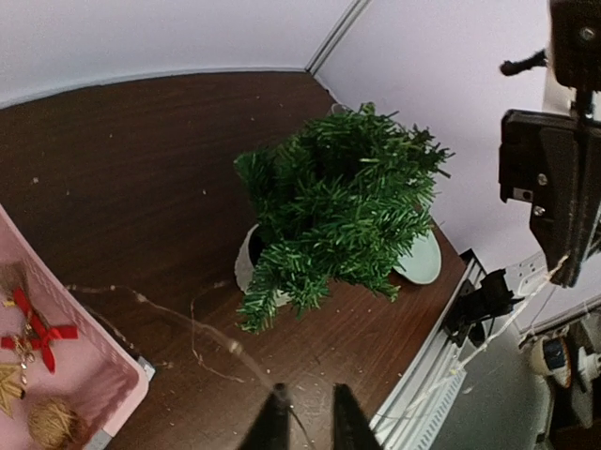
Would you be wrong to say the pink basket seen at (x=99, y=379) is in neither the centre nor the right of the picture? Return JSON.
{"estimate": "no"}
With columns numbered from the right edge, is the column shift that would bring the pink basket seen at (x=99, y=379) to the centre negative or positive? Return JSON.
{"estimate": "negative"}
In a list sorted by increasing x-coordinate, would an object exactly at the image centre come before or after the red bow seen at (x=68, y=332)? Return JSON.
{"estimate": "after"}
